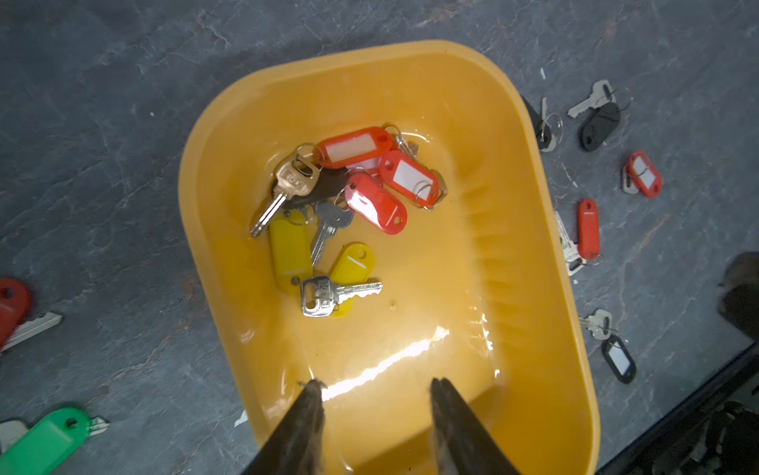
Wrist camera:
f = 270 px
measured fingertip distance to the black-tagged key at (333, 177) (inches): 5
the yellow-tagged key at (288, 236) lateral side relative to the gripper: left
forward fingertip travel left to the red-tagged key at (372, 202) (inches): 4
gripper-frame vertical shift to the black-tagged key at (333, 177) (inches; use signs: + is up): 2
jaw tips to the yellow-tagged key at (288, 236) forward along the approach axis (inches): 3
